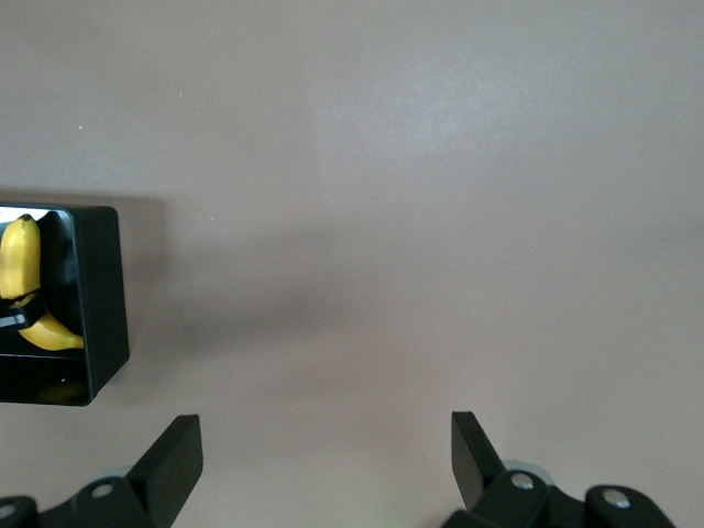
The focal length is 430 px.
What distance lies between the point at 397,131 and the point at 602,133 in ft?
0.815

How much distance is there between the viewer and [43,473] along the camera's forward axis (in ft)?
2.143

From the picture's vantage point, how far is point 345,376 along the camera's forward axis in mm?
598

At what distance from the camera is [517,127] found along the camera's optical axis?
515 mm

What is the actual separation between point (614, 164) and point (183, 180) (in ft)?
1.775

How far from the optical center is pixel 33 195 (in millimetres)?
554

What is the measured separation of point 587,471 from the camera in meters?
0.619

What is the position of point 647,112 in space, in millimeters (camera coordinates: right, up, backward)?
(351, 184, -506)

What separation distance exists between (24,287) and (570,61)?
71.1 centimetres

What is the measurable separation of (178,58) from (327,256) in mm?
301

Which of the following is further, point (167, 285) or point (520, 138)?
point (167, 285)

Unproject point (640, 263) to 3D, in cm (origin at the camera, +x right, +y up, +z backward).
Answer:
(37.1, 0.3, -54.7)

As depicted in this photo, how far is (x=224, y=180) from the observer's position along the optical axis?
54.2cm

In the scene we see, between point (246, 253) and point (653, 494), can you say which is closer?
point (246, 253)

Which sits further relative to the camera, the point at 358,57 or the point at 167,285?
the point at 167,285

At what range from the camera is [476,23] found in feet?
1.610

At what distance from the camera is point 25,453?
0.646 meters

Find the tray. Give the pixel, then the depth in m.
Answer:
(102, 298), 0.521 m
